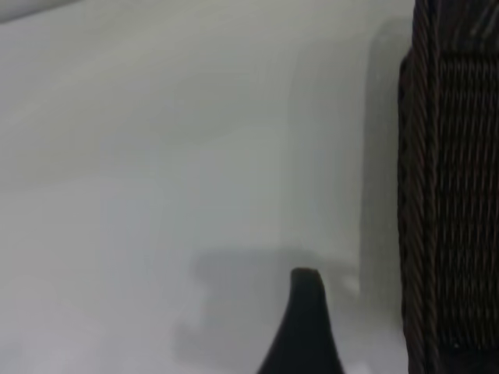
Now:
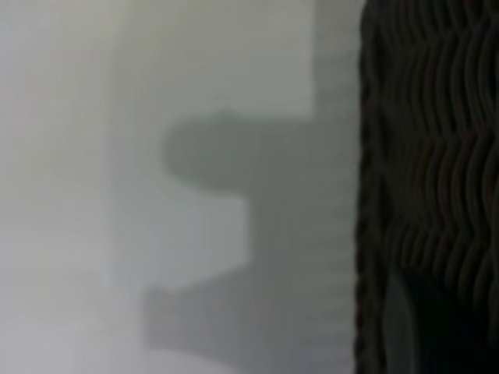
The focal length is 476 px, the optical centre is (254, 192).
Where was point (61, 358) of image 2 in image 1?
[205, 211]
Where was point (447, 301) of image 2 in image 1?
on the gripper
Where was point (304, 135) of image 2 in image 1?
[348, 110]
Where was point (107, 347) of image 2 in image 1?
[231, 208]
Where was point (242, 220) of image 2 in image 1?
[311, 150]
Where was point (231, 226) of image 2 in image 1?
[304, 152]
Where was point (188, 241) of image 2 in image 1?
[280, 158]
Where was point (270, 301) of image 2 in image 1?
[321, 194]
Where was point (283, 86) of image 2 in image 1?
[340, 85]
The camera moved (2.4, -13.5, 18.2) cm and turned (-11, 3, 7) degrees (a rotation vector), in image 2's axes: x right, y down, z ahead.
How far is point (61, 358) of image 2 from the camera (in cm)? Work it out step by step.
Same point in image 1: (205, 211)
Lens distortion: small
Without the rotation = (205, 211) rotated by (11, -3, -7) degrees = (176, 127)
Disparity in y = 127 − 358 = -231 px
Pixels from centre = 127 − 192 = -65 px
Depth = (focal length × move down − pixels from centre × move ahead) / disparity = (476 × (-13.5) − (-65) × 18.2) / (-231) = (-6426 − (-1183)) / (-231) = -5243 / (-231) = 22.7 cm
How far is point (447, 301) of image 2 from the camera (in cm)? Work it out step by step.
Same point in image 1: it moves with the camera, so can't triangulate
Estimated depth ≈ 10.9 cm
